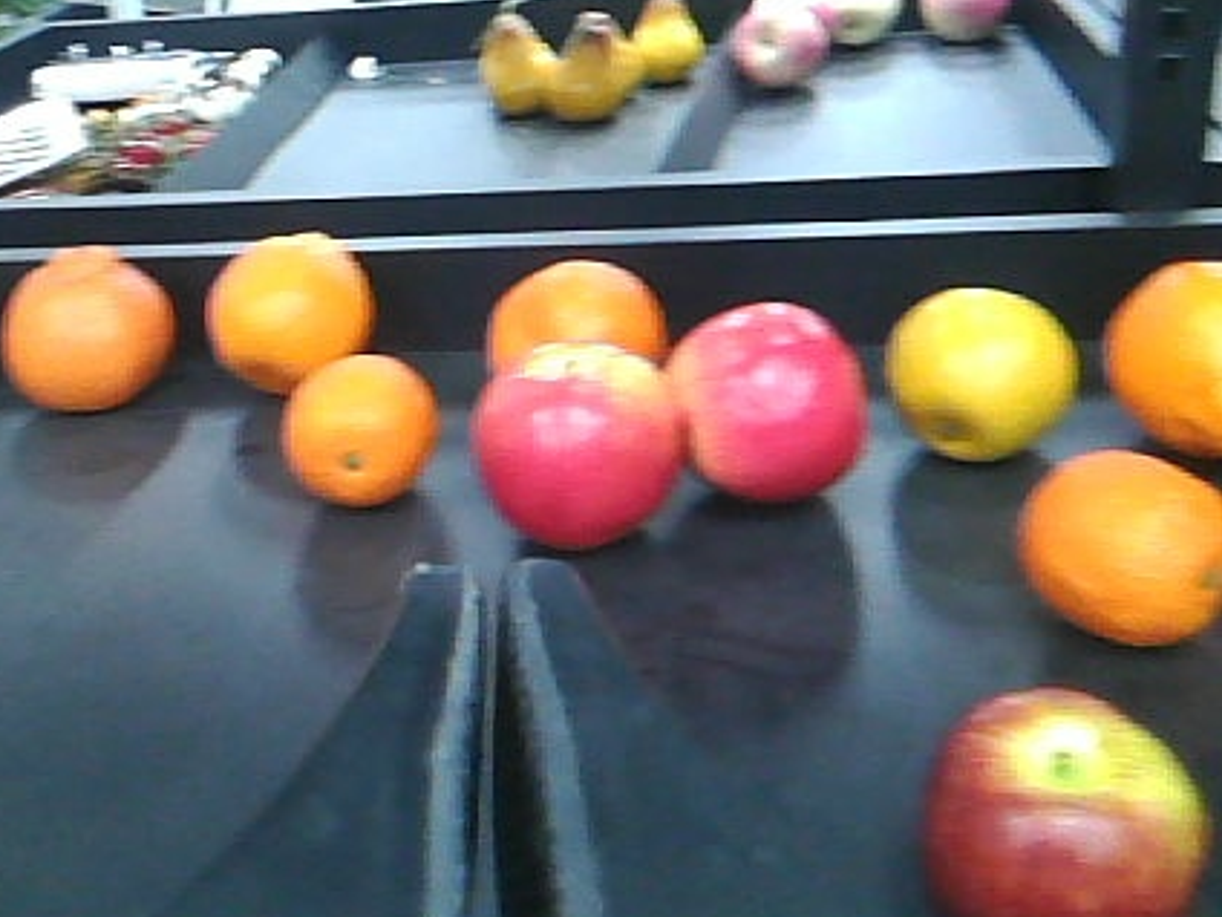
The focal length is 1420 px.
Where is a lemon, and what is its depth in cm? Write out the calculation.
Position in the image: (984, 367)
Endpoints: (899, 411), (1064, 328)
Apparent size = sqrt((1064 - 899)**2 + (411 - 328)**2) = 185 px
Actual size ~ 8.6 cm
Depth = focal length * actual size / apparent size = 1420 * 8.6 / 185 = 66.0 cm
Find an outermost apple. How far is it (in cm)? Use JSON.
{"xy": [1067, 829], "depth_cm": 38.1}
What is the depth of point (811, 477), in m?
0.650
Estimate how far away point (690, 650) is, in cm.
58.6
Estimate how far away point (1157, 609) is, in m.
0.534
